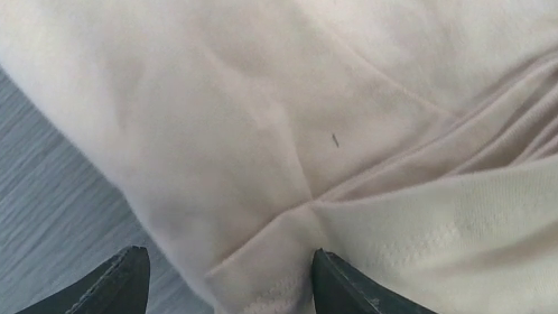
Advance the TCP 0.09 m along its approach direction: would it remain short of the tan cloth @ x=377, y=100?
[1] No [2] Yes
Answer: 1
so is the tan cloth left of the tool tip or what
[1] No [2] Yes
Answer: 1
